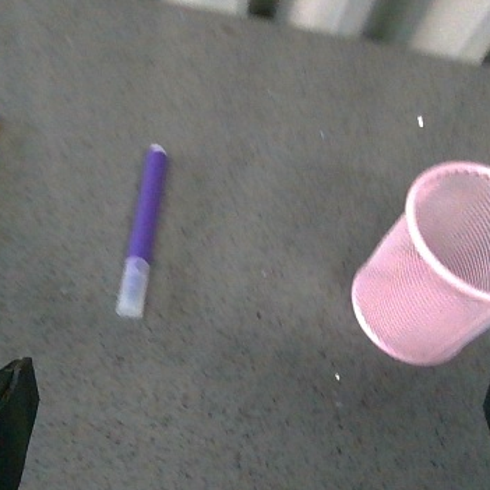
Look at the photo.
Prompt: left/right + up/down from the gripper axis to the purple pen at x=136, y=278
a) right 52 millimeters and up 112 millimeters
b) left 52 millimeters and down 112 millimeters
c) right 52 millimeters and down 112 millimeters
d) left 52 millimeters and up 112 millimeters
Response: b) left 52 millimeters and down 112 millimeters

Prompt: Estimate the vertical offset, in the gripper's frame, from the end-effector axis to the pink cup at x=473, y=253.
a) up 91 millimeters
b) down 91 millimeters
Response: b) down 91 millimeters

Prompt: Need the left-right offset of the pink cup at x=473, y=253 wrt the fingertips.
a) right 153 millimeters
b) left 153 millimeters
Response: a) right 153 millimeters

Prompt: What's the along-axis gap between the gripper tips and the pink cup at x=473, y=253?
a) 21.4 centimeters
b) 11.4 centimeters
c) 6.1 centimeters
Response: a) 21.4 centimeters

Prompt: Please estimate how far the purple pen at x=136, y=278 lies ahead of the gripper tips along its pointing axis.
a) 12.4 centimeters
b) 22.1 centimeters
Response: b) 22.1 centimeters

